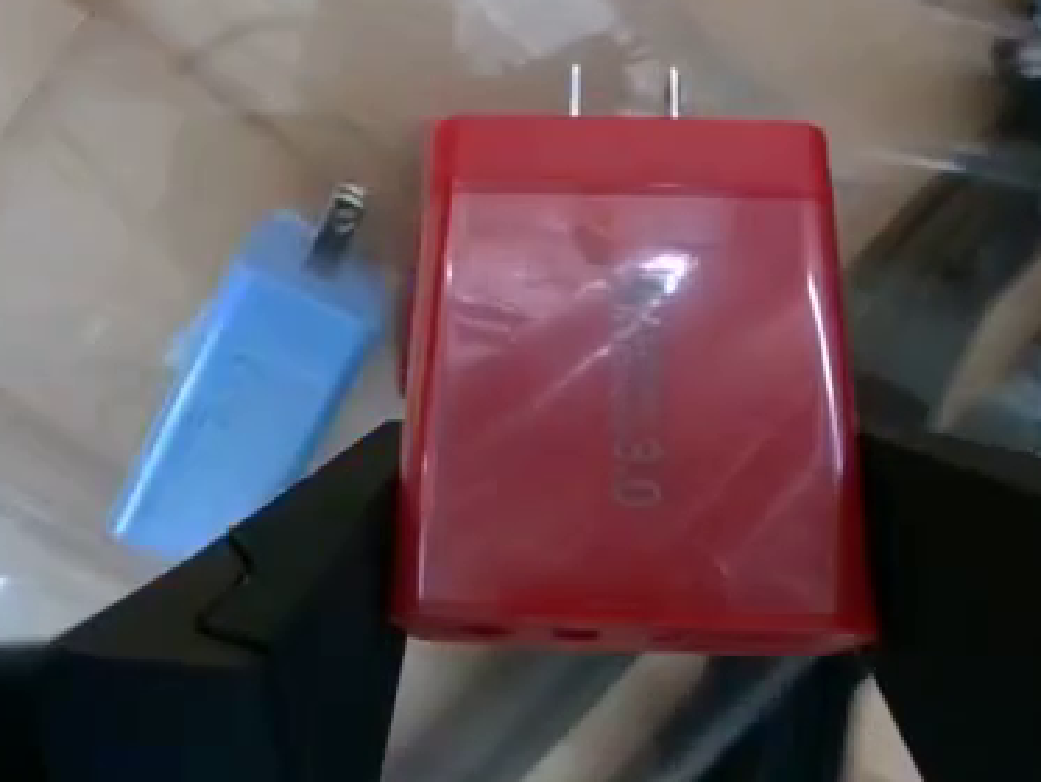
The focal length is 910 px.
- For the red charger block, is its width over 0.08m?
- No
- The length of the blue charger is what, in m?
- Around 0.084m
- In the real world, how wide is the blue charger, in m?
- Around 0.029m
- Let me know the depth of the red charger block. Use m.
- Around 0.089m
